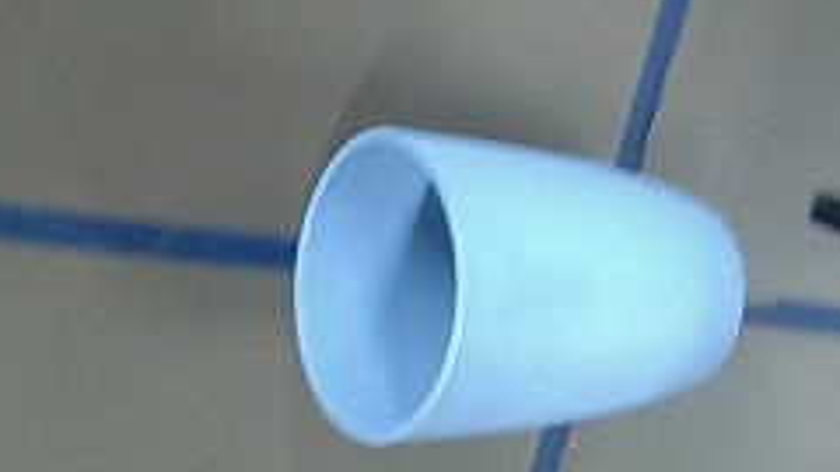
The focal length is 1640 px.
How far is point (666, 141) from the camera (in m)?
0.492
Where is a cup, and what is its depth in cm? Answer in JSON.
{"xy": [488, 288], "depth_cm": 39.2}
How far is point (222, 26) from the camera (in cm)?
43.1
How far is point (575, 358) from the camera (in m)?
0.411
